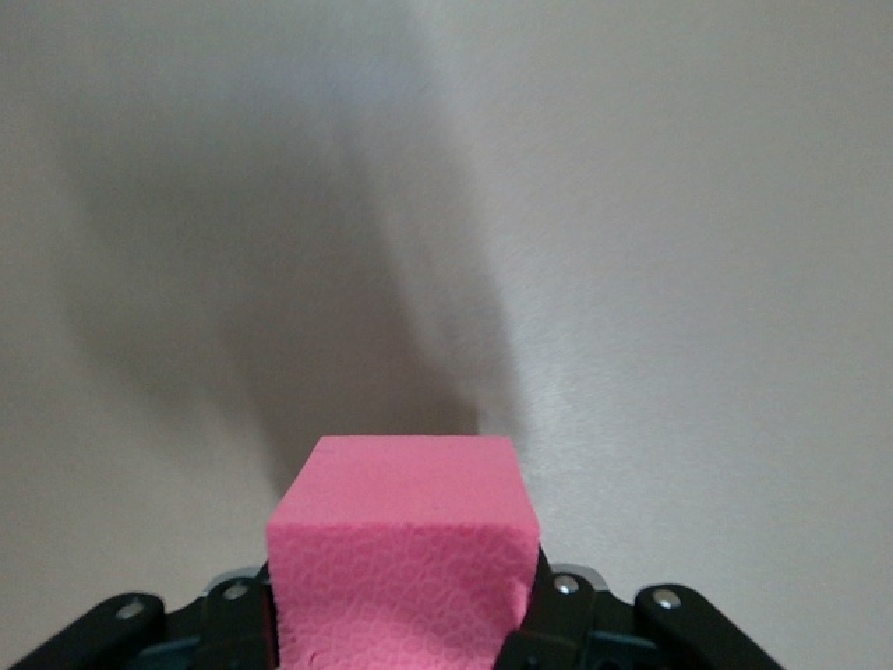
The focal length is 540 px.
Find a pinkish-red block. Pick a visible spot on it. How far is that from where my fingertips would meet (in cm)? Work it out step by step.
Where the fingertips would meet: pixel (414, 533), depth ≈ 16.4 cm
Pinkish-red block: pixel (405, 538), depth ≈ 11.1 cm
Ahead = object depth - fingertip depth = 11.1 - 16.4 = -5.3 cm
Right of the fingertips ≈ 0.2 cm
Down from the fingertips ≈ -1.8 cm
Straight-line distance = √(ahead² + right² + down²) = √((-5.3)² + 0.2² + (-1.8)²) = 5.6 cm
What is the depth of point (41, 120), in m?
0.175
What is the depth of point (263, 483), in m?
0.193
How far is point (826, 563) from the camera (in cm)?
20.8
